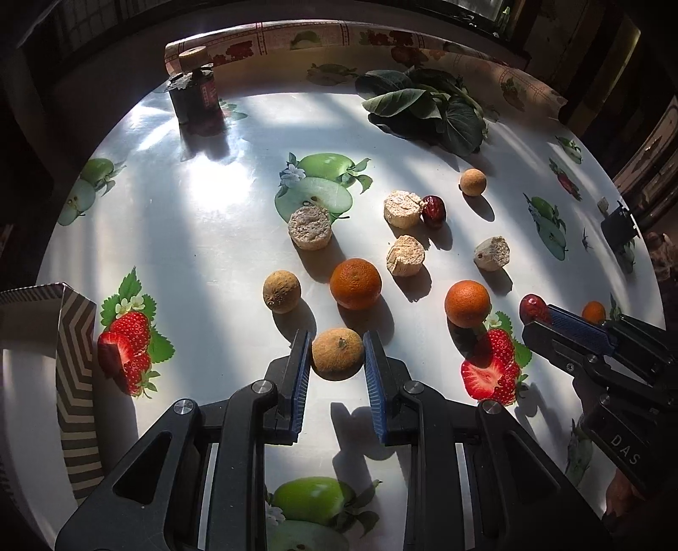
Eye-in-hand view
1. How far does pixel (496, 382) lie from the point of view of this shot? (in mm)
About 154 mm.
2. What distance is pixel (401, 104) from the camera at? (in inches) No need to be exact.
About 9 in.
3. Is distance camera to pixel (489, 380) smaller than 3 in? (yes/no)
No.
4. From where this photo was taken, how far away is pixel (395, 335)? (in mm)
About 163 mm.
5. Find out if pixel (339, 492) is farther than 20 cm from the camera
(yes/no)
No.
